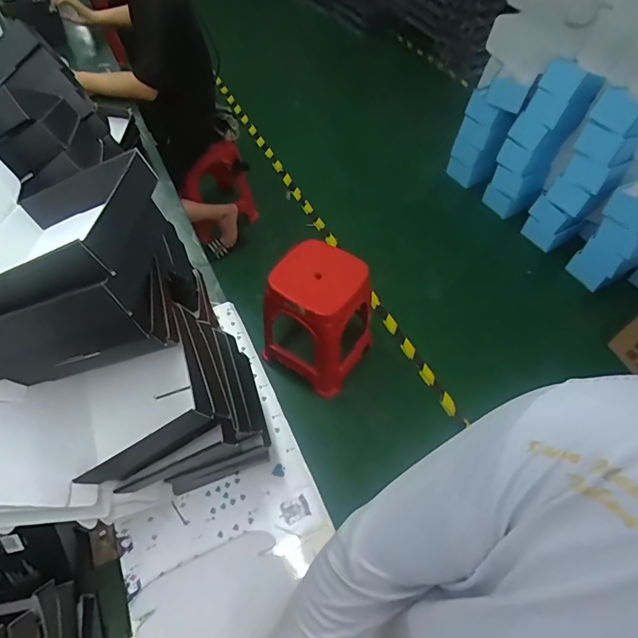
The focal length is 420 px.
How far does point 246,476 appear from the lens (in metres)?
0.697

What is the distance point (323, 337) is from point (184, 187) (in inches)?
38.95

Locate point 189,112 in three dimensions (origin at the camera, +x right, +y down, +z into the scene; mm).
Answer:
(-501, -800, 1625)

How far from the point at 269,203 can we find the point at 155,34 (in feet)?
2.961

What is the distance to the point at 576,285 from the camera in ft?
6.636

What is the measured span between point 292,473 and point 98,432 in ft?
1.050

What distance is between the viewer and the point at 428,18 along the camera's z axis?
2247 millimetres

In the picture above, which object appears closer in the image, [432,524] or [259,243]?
[432,524]

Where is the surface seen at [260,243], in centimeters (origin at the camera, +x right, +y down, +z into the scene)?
(-29.0, -37.4, 206.1)

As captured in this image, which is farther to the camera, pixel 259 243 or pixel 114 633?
pixel 259 243

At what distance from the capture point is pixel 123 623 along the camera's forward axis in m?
0.591

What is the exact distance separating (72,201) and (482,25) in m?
2.336

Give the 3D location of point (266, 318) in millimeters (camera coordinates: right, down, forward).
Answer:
(-193, -1, 1547)

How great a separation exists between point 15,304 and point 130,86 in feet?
4.004

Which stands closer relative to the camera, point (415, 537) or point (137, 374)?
point (415, 537)

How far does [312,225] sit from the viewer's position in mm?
2136

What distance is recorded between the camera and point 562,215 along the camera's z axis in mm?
1707

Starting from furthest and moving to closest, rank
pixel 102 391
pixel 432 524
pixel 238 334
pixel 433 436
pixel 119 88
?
pixel 433 436 → pixel 119 88 → pixel 238 334 → pixel 102 391 → pixel 432 524

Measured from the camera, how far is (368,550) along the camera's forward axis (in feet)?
1.222

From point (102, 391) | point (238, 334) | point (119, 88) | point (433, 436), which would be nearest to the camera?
point (102, 391)

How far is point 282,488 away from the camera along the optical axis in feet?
2.260

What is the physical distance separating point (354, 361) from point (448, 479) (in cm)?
124.8

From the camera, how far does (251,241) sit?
80.51 inches
